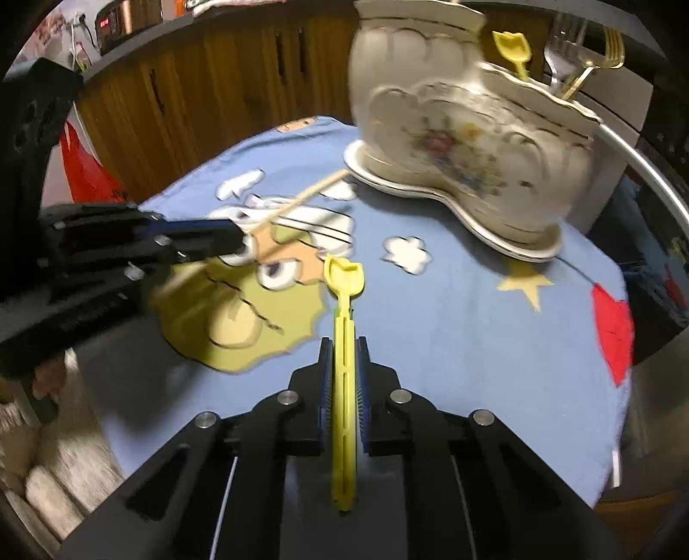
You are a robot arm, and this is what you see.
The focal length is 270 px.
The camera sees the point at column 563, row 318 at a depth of 13.0 cm.
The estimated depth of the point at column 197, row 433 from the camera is 5.8 cm.
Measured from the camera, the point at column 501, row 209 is 12.8 cm away.
